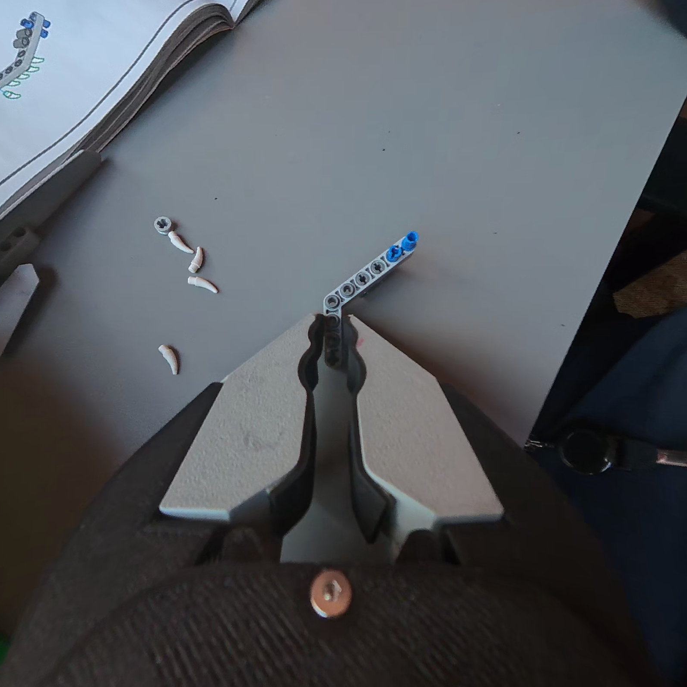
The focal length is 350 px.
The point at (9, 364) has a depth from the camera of 13.6cm.
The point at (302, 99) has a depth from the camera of 18.8cm.
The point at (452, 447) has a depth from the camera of 7.7cm.
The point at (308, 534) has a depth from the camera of 13.2cm.
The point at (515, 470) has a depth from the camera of 7.2cm.
